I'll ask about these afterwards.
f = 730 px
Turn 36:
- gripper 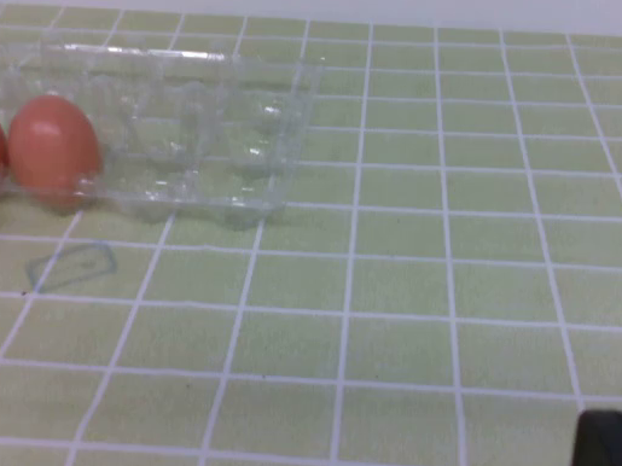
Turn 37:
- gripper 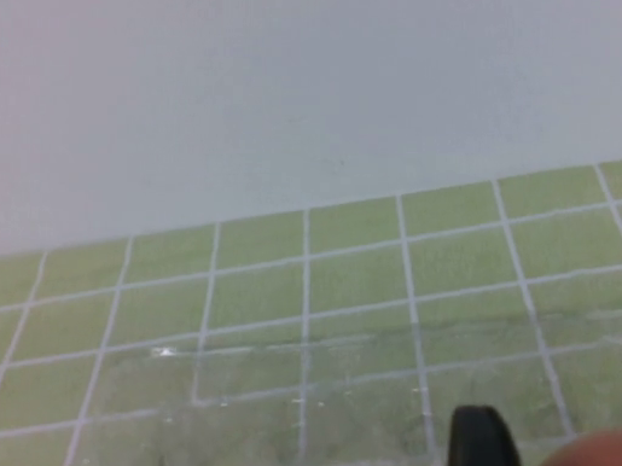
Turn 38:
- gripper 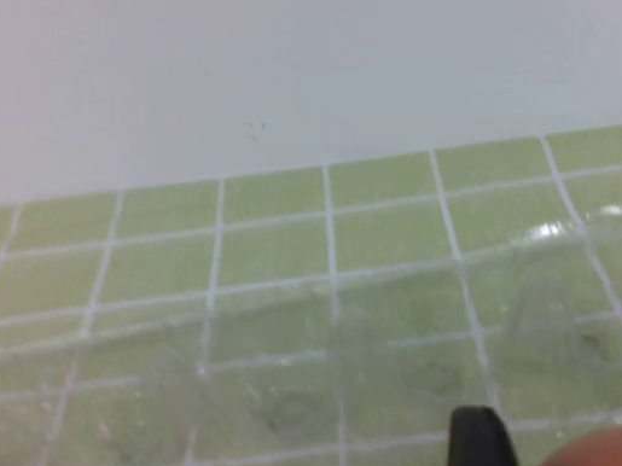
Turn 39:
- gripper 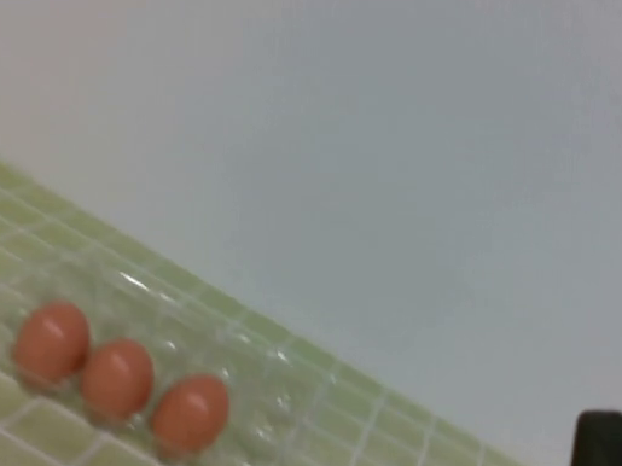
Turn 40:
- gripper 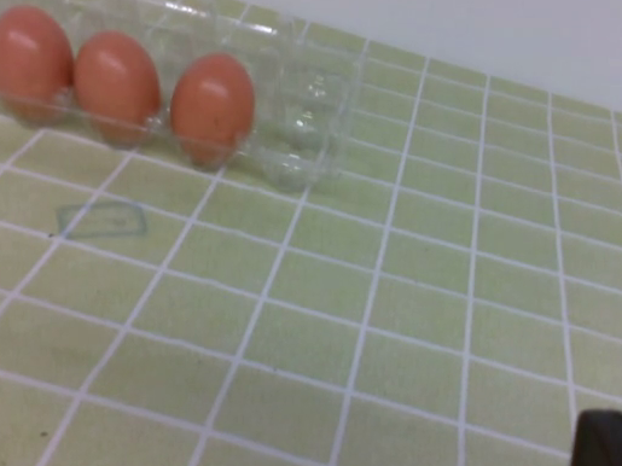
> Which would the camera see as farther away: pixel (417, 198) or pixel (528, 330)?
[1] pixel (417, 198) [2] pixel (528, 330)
1
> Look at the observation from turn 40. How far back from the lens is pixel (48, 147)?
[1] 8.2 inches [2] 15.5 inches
2
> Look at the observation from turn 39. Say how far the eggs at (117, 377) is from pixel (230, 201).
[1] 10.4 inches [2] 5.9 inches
1
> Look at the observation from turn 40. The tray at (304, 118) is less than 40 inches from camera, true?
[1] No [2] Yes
2
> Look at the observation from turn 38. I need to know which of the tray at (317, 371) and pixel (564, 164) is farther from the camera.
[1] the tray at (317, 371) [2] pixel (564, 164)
2
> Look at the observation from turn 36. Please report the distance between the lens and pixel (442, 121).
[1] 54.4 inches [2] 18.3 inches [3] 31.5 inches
2
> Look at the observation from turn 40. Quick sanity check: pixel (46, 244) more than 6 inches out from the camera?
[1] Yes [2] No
1
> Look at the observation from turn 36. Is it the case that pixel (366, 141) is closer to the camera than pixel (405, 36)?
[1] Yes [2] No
1
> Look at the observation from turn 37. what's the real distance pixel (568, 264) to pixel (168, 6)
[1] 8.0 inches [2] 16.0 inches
1
